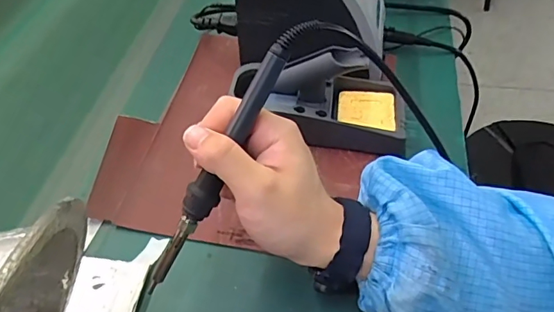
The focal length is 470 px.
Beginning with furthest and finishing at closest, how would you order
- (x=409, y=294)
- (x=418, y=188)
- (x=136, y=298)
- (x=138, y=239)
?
(x=138, y=239)
(x=136, y=298)
(x=418, y=188)
(x=409, y=294)

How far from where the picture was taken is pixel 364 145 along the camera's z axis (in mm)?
436

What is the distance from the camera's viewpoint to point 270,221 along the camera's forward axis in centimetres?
27.2

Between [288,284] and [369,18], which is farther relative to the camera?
[369,18]

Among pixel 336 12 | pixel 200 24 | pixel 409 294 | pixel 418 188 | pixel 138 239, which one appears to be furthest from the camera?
pixel 200 24

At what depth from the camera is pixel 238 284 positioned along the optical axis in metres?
0.361

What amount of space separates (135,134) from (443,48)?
0.355 meters

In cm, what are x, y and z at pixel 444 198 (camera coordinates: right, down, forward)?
(10.9, 2.8, 30.6)

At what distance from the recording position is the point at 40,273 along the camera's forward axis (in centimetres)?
28.1

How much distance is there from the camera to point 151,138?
1.513 ft

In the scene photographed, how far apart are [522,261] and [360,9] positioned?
0.895 feet

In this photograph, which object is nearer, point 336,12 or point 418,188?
point 418,188

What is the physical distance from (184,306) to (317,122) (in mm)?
193

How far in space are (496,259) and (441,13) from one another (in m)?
0.378

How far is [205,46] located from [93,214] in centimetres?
25.2

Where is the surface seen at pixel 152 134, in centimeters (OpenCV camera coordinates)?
(-12.3, -2.1, 46.4)

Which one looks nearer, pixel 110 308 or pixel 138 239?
pixel 110 308

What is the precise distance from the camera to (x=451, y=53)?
21.21 inches

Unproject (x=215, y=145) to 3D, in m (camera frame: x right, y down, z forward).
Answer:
(-0.036, -0.006, 0.275)

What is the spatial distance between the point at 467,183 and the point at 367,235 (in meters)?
0.073

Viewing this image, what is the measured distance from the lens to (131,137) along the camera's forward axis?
0.460m

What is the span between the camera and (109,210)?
15.66 inches

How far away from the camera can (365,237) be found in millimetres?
304
